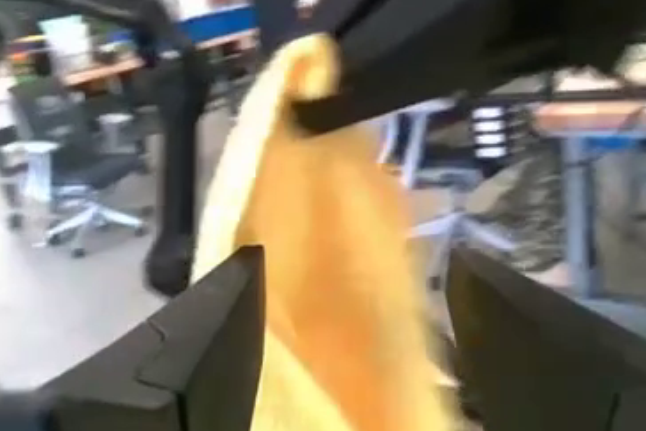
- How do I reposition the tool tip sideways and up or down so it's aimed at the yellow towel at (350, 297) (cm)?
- 0.2 cm left; 1.0 cm down.
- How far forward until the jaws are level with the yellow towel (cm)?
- Approximately 1.1 cm.
